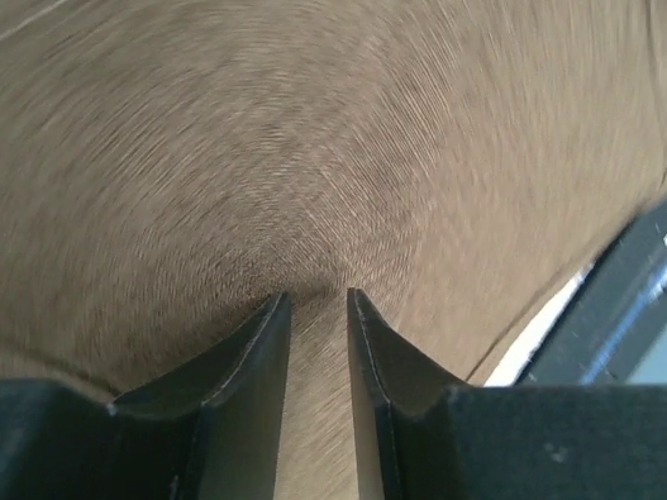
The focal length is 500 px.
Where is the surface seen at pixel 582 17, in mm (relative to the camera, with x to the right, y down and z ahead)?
(85, -80, 166)

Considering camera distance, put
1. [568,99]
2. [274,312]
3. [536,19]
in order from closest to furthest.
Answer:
[274,312] → [536,19] → [568,99]

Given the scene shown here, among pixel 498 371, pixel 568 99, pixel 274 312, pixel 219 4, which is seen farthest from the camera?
pixel 498 371

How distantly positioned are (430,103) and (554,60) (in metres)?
0.056

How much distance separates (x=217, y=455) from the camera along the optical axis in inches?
2.76

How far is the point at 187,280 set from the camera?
12.9 centimetres

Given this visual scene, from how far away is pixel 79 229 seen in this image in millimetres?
111

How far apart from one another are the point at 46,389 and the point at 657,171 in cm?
28.4

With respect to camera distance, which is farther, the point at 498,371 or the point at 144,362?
the point at 498,371

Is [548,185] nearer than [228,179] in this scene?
No

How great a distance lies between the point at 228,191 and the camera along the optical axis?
0.124 metres

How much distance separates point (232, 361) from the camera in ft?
0.297

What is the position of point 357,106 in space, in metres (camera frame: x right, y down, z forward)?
(0.006, -0.039, 0.133)

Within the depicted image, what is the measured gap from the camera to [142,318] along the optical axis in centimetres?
12.7

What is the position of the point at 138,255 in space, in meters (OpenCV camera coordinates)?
(-0.047, 0.001, 0.120)

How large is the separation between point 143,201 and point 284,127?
0.127 ft

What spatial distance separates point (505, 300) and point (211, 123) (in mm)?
152

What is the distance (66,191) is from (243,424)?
63 mm

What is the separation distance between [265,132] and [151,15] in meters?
0.036

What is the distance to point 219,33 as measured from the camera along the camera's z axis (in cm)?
10.8

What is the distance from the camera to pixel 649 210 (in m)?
0.267

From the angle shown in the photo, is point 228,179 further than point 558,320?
No

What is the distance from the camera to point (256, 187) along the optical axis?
0.128 m
